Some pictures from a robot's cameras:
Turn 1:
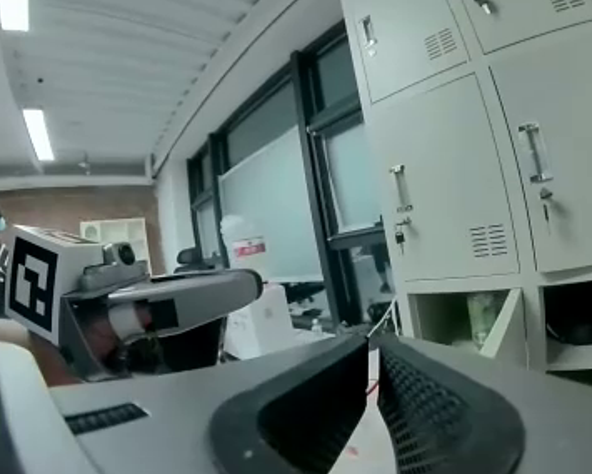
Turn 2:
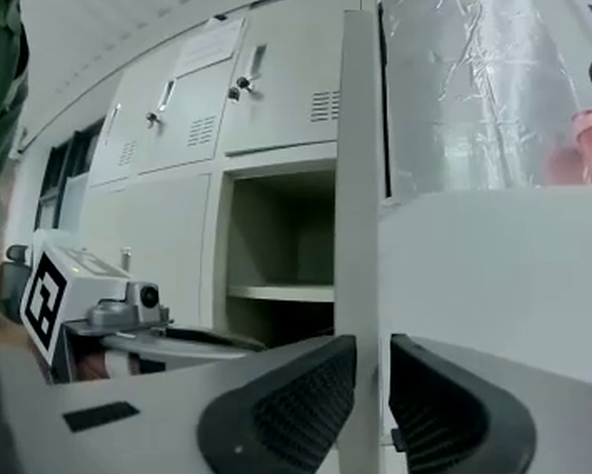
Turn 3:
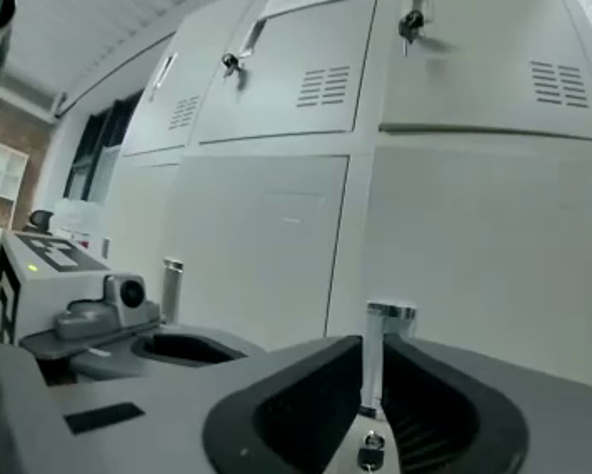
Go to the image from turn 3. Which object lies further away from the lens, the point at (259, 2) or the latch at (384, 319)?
The point at (259, 2).
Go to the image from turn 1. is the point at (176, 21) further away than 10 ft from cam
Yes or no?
No.
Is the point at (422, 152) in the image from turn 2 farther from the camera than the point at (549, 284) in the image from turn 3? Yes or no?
Yes.
